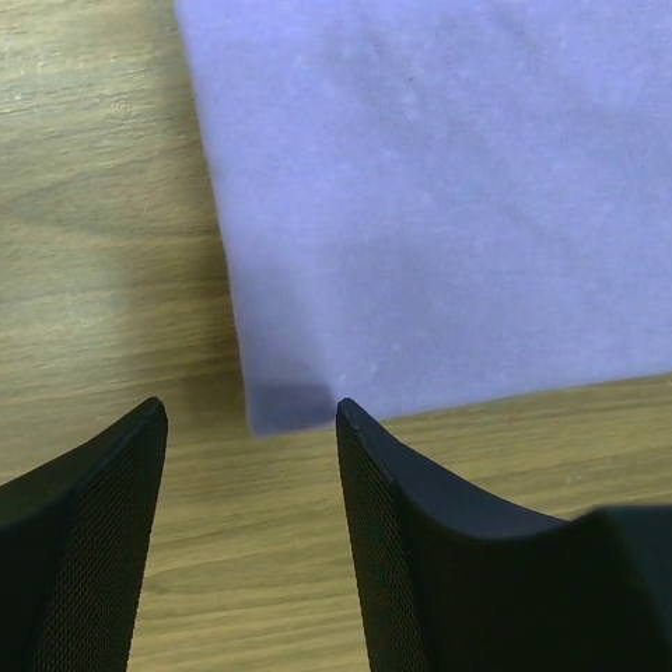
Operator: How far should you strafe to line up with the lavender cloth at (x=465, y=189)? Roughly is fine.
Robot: To be in line with the lavender cloth at (x=465, y=189), the fingertips should slide 6 centimeters right.
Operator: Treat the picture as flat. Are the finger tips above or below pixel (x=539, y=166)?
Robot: The finger tips appear below pixel (x=539, y=166) in the picture.
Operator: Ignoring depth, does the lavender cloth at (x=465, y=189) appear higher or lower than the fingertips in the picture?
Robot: The lavender cloth at (x=465, y=189) is higher in the picture.
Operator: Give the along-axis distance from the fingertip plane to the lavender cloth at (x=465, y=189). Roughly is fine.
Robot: Ignoring sideways offset, the lavender cloth at (x=465, y=189) is ahead of the fingertips along the gripper's axis by 4 centimeters.
